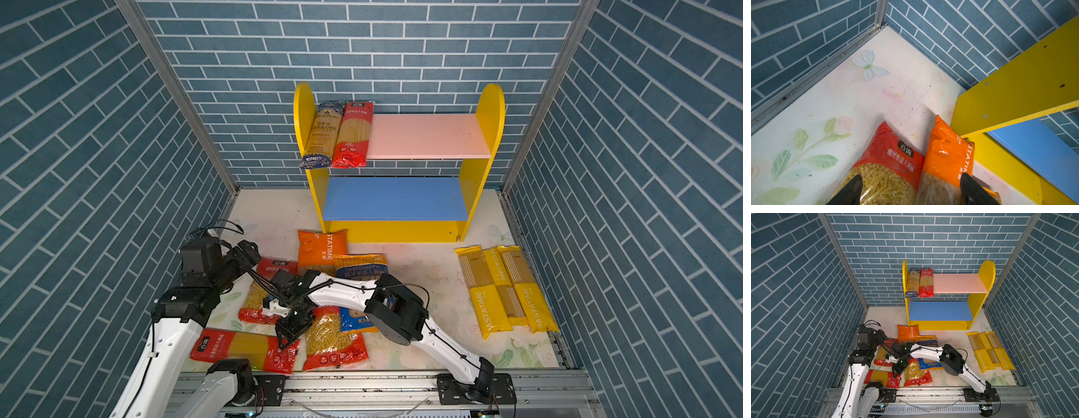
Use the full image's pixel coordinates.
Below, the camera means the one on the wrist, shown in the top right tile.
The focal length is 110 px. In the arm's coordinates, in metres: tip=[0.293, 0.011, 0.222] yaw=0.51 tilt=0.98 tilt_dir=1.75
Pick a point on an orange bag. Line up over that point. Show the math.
Orange bag: at (946, 150)
Going straight down, the gripper lands at: (874, 174)
Offset right in the image ≈ 0.169 m
Offset up in the image ≈ 0.046 m
Image right, in the arm's axes = (cos(yaw), sin(yaw)) = (cos(0.51), sin(0.51)) = (0.873, 0.488)
Image up, in the arm's axes = (-sin(yaw), cos(yaw)) = (-0.488, 0.873)
Move = offset right · image right + offset up · image up = 0.169 · (0.873, 0.488) + 0.046 · (-0.488, 0.873) = (0.125, 0.123) m
Target = tip + move = (0.293, 0.011) + (0.125, 0.123) = (0.418, 0.134) m
Length of the move = √(0.125² + 0.123²) = 0.175 m
Lined up to begin with (within 0.02 m)? 0.175 ≥ 0.02, so no
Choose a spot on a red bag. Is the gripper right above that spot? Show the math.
Red bag: at (893, 159)
Going straight down, the gripper lands at: (874, 174)
Offset right in the image ≈ 0.037 m
Offset up in the image ≈ 0.025 m
Image right, in the arm's axes = (cos(yaw), sin(yaw)) = (cos(0.51), sin(0.51)) = (0.873, 0.488)
Image up, in the arm's axes = (-sin(yaw), cos(yaw)) = (-0.488, 0.873)
Move = offset right · image right + offset up · image up = 0.037 · (0.873, 0.488) + 0.025 · (-0.488, 0.873) = (0.020, 0.040) m
Target = tip + move = (0.293, 0.011) + (0.020, 0.040) = (0.313, 0.051) m
Length of the move = √(0.020² + 0.040²) = 0.045 m
Lined up (within 0.02 m)? 0.045 ≥ 0.02, so no
